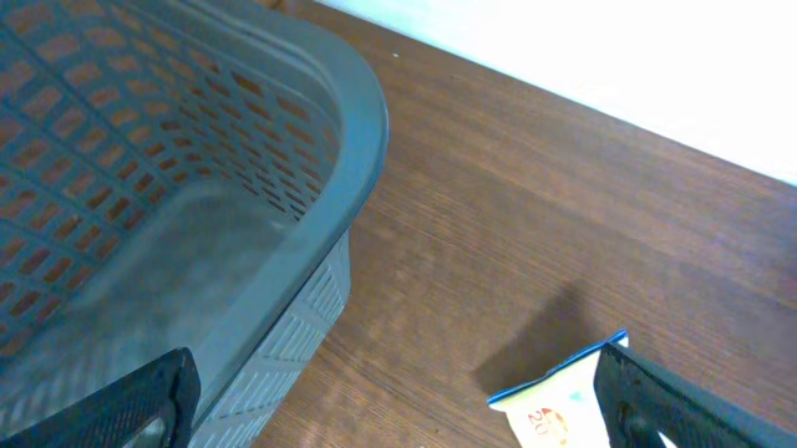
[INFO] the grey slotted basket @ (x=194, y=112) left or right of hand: left
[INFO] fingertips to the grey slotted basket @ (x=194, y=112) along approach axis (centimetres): 27.9
